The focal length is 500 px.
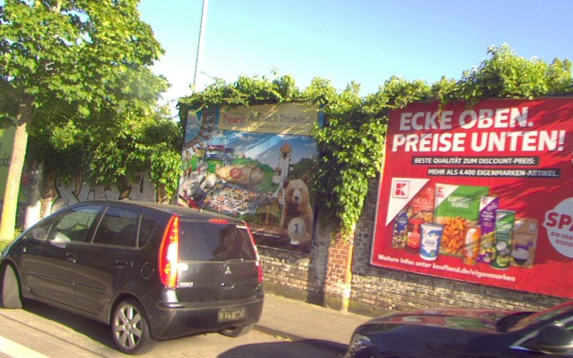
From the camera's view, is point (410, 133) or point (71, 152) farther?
point (71, 152)

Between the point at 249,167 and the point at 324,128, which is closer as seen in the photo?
the point at 324,128

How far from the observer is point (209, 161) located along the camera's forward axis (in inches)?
414

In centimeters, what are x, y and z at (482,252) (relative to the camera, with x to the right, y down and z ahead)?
(279, 99, 681)

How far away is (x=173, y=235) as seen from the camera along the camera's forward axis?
5389mm

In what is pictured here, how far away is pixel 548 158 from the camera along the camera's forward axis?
6.40m

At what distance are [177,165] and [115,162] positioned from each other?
6.48 feet

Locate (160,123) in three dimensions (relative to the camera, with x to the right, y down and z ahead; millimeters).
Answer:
(-2869, -1202, 12543)

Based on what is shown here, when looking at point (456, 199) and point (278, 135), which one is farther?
point (278, 135)

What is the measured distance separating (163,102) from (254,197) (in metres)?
2.65

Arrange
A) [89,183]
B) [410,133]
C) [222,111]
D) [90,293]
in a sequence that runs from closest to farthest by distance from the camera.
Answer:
1. [90,293]
2. [410,133]
3. [222,111]
4. [89,183]

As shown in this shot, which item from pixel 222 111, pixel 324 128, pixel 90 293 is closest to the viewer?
pixel 90 293

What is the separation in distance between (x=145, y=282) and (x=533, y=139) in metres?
5.19

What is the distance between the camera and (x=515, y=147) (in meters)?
6.71

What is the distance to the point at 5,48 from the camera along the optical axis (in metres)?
9.53

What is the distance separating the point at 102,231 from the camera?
6.03 m

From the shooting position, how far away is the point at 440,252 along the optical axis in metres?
7.20

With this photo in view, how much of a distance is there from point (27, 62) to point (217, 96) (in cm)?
299

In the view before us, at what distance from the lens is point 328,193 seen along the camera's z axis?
8.39 metres

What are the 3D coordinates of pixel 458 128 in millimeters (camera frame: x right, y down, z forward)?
(2543, -725, 7267)

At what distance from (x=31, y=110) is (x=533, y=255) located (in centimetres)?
918

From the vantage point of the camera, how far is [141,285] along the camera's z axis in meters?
5.33

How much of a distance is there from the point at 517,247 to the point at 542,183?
887mm
